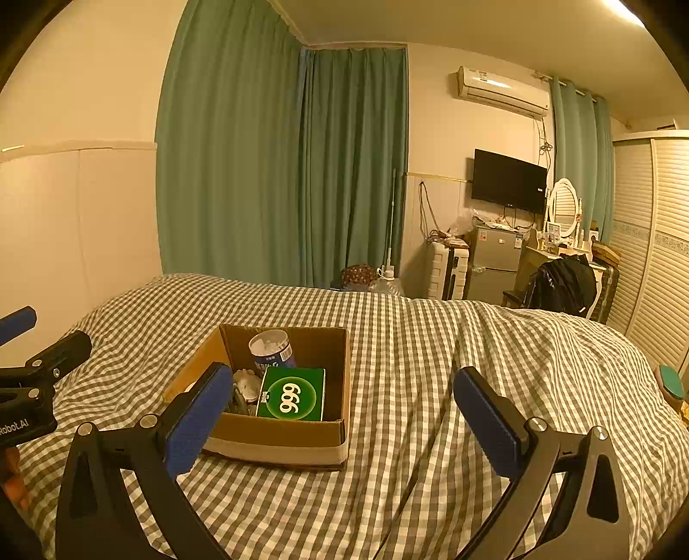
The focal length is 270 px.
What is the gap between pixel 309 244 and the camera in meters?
2.379

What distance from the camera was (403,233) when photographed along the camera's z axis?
2211 millimetres

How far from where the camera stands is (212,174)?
42.00 inches

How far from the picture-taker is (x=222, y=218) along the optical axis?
1219 mm

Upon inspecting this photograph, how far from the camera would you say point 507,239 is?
5.488ft

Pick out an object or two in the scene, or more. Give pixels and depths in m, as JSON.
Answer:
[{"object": "green medicine carton", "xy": [293, 394], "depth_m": 0.284}]

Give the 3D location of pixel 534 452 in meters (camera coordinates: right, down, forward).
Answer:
(0.055, 0.047, 0.051)

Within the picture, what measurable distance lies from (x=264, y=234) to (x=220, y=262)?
47.9cm

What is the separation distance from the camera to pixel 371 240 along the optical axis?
2.379 m

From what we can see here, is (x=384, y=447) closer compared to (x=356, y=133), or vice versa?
(x=384, y=447)

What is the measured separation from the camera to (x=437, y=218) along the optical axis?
6.860 feet

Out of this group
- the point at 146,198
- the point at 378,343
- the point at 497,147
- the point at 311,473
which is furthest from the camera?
the point at 497,147

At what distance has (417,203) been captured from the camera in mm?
2102

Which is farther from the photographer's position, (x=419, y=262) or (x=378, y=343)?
(x=419, y=262)

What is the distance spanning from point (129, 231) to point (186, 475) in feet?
2.473

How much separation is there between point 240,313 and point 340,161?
76.92 inches

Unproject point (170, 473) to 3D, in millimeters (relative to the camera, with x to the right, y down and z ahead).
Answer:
(-50, 53, 50)

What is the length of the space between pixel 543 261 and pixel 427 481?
2056 mm
